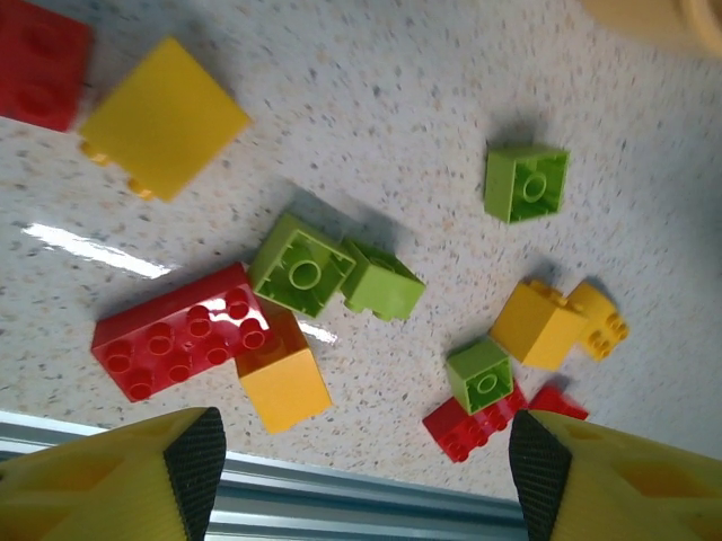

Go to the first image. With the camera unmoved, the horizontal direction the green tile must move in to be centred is left.
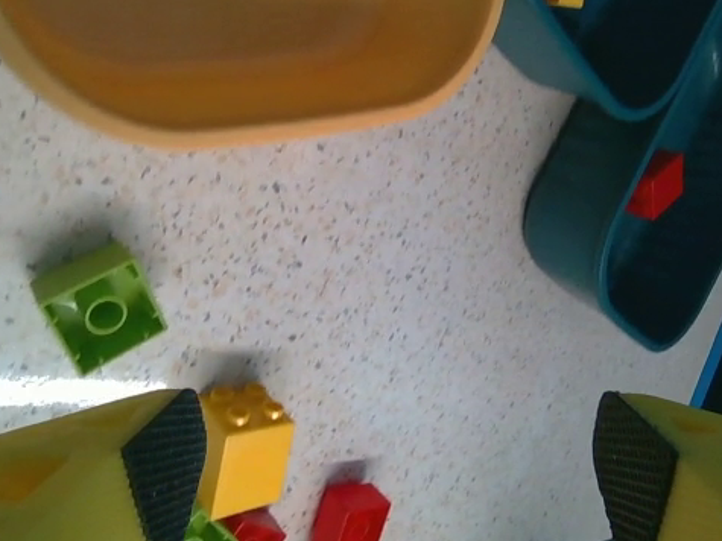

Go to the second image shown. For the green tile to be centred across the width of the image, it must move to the right.
